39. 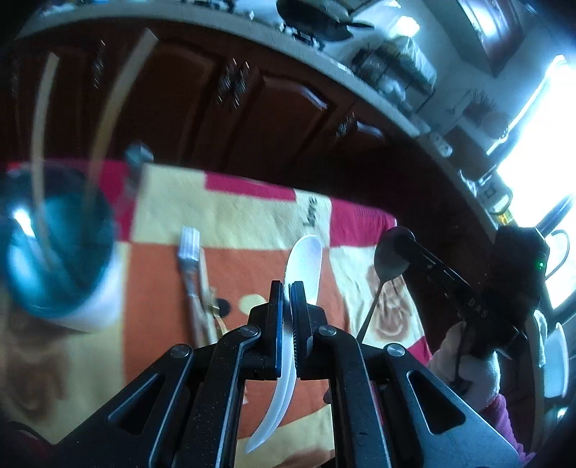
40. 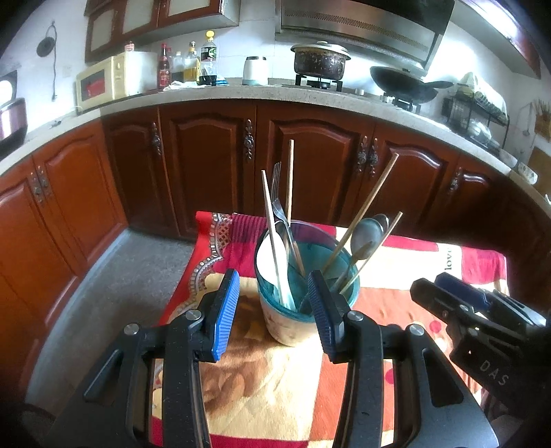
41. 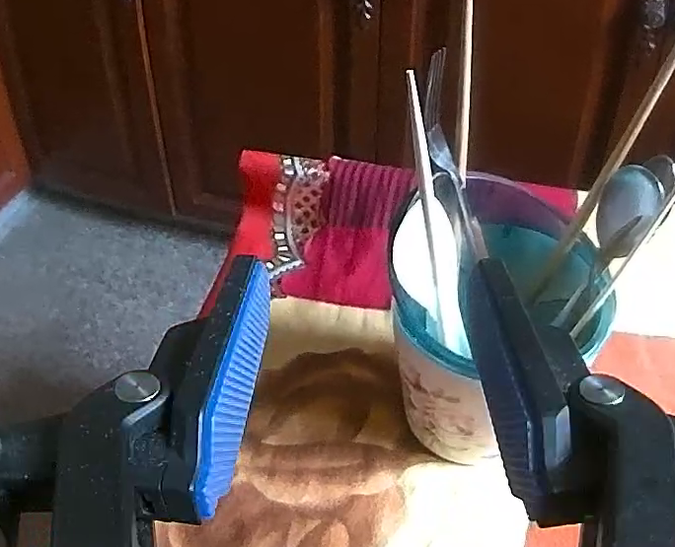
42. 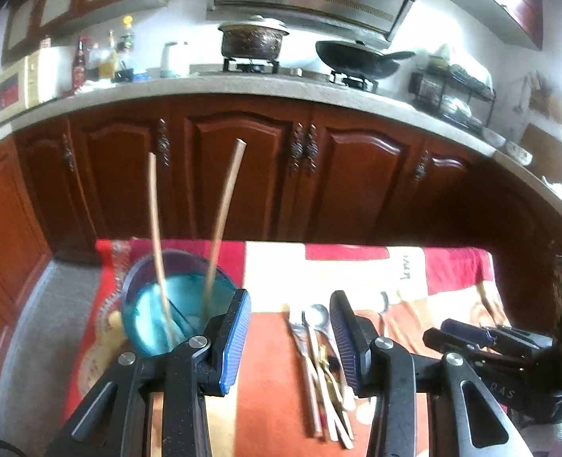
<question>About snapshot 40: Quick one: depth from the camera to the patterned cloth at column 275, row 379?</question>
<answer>Roughly 226 mm from the viewpoint.</answer>
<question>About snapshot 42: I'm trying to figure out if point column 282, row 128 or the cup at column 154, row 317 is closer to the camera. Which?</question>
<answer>The cup at column 154, row 317 is closest.</answer>
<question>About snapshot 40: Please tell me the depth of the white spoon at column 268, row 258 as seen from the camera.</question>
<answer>214 mm.</answer>
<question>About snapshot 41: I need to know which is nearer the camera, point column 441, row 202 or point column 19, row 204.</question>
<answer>Point column 441, row 202, it seems.</answer>
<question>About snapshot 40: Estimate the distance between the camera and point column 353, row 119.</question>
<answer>It's about 596 mm away.</answer>
